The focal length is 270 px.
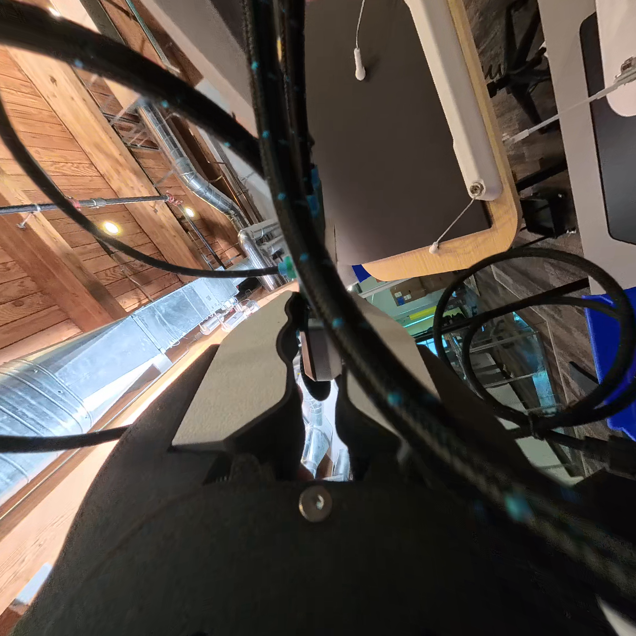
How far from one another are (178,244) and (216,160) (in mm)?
1469

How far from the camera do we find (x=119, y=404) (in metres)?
1.897

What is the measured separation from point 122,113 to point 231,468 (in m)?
3.890

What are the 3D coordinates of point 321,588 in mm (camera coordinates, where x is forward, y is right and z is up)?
(40, 0, -40)

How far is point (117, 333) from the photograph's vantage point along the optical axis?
156.4 centimetres

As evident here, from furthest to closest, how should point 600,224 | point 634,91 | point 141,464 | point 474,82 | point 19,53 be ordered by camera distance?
point 19,53
point 600,224
point 634,91
point 474,82
point 141,464

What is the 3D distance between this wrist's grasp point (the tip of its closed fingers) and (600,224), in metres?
0.483

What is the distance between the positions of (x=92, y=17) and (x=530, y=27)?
3.504 m

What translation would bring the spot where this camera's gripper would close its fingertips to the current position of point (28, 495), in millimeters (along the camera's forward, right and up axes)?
(1174, -1426, -887)

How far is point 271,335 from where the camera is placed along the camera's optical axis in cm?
9.6

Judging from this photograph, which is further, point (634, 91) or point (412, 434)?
point (634, 91)

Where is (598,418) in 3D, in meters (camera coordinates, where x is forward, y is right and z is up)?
(0.197, 0.206, -0.074)

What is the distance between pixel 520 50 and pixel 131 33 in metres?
5.004

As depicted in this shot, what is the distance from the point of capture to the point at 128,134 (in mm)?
3263

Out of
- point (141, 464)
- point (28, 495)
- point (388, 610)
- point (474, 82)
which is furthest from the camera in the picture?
point (28, 495)

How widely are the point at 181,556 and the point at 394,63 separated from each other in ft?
1.124

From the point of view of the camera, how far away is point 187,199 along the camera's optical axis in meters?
3.976

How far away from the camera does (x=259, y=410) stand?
2.75 inches

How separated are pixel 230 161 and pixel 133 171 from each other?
6.376 ft

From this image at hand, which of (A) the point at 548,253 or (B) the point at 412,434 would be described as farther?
(A) the point at 548,253

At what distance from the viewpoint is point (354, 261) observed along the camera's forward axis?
1.509ft

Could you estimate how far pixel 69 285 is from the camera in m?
1.965

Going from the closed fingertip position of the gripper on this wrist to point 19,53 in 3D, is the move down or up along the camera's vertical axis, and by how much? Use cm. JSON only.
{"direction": "up", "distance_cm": 241.1}

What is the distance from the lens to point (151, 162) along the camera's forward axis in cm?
358.4

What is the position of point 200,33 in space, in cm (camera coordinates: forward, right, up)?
(7.8, -3.4, 8.3)

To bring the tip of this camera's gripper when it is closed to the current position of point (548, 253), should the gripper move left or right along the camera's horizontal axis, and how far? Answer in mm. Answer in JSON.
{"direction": "right", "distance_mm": 238}

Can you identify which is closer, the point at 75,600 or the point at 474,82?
the point at 75,600
